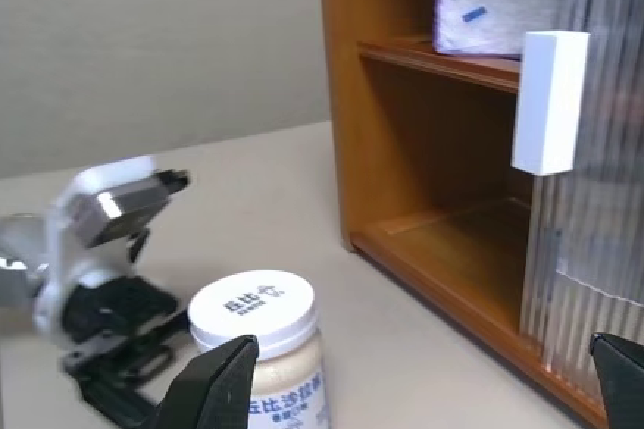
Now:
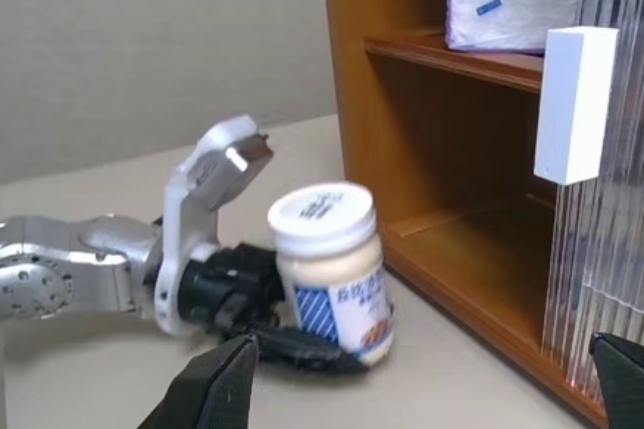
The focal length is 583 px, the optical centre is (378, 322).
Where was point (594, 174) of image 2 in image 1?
[568, 167]
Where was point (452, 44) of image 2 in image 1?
[439, 49]
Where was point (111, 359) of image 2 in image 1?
hidden
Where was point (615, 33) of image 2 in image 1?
[586, 36]
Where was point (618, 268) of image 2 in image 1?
[591, 258]
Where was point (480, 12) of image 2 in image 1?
[466, 19]
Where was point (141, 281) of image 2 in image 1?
moved
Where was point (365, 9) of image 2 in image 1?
[358, 16]
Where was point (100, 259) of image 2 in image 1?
moved
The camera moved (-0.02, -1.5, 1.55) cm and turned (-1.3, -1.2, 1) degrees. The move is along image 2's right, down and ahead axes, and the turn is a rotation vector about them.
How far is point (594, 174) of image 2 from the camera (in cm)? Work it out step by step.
Match in image 1: (568, 167)
Lens distortion: small
Without the rotation = (568, 167) rotated by (1.3, 1.2, -1) degrees = (580, 148)
Shift in y = 148 - 174 = -26 px
Pixels from centre = 148 - 322 = -174 px
Depth = (focal length · move down - pixels from centre · move ahead) / shift = (583 · (-1.5) - (-174) · 1.55) / (-26) = (-874.5 - (-269.7)) / (-26) = -604.8 / (-26) = 23.3 cm
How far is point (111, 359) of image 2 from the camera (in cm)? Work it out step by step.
Match in image 1: hidden, so can't triangulate
Depth by eye ≈ 38.0 cm
